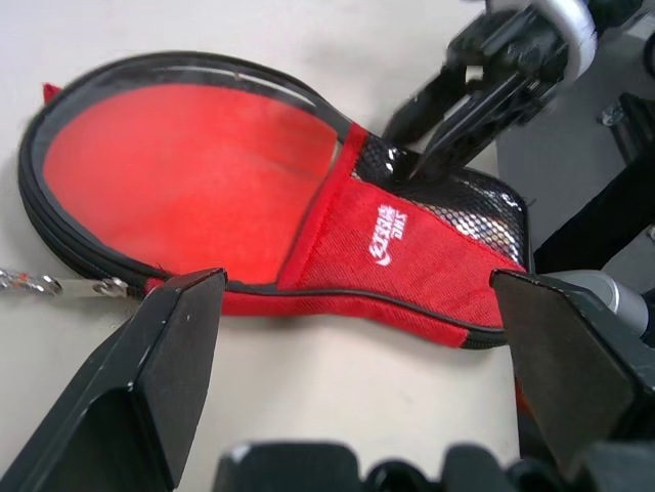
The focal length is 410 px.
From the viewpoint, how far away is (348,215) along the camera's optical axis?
203mm

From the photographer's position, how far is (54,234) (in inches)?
6.28

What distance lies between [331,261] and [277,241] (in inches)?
1.09

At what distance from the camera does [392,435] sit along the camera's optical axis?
17.1cm

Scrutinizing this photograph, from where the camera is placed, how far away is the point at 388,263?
0.19 m

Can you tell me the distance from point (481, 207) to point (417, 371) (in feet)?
0.32

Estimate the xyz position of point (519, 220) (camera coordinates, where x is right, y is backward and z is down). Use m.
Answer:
(0.107, -0.223, -0.015)

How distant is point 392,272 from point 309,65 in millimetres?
197

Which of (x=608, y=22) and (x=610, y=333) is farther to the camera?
(x=608, y=22)

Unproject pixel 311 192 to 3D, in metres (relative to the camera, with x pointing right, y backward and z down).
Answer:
(-0.008, -0.216, -0.030)

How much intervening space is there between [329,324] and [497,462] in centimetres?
13.9

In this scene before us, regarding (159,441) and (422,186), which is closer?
(159,441)

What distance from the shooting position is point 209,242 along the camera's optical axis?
0.18m

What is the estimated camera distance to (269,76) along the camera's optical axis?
25.2 cm

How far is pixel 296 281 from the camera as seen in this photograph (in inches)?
7.13

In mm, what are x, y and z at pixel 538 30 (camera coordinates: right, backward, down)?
(101, -190, -104)

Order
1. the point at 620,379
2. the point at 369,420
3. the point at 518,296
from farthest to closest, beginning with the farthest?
the point at 369,420 > the point at 518,296 > the point at 620,379

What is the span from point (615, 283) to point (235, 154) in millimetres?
318

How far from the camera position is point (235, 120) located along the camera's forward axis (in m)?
0.23

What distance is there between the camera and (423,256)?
0.20 metres

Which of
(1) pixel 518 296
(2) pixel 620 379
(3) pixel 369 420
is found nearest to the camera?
(2) pixel 620 379

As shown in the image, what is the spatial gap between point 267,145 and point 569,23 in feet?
0.52

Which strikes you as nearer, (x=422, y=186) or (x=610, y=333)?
(x=610, y=333)
